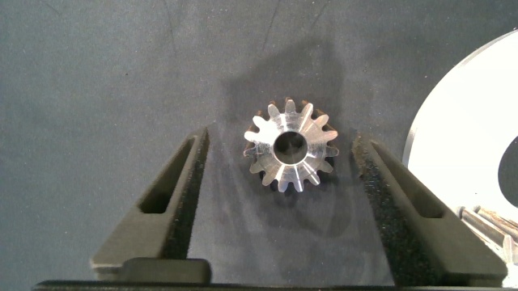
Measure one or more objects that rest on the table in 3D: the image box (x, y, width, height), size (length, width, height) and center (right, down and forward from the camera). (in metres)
1. silver metal gear: [244, 98, 94, 94]; [0.040, 0.040, 0.027]; [0.015, -0.002, 0.129] m

